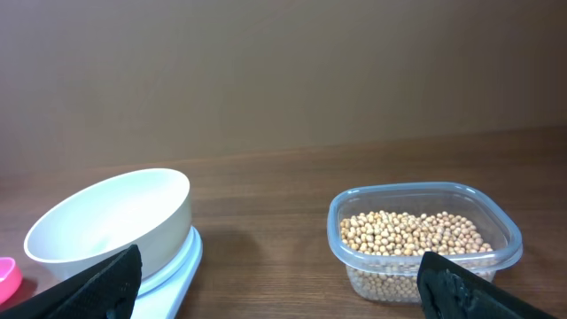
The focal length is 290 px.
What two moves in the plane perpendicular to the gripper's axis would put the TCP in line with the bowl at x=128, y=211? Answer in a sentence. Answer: You'd move 208 millimeters to the left and 155 millimeters down.
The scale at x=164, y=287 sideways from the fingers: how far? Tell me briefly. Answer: Something like 125 millimeters to the left.
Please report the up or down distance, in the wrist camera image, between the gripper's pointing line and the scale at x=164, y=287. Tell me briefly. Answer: Looks like 180 millimeters down.
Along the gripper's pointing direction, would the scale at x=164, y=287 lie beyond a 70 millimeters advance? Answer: Yes.
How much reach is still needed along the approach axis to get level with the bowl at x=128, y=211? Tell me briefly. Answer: 250 millimeters.
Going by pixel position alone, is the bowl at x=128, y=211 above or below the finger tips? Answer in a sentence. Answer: The bowl at x=128, y=211 appears above the finger tips in the photo.
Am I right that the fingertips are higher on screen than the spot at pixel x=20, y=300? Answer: Yes.
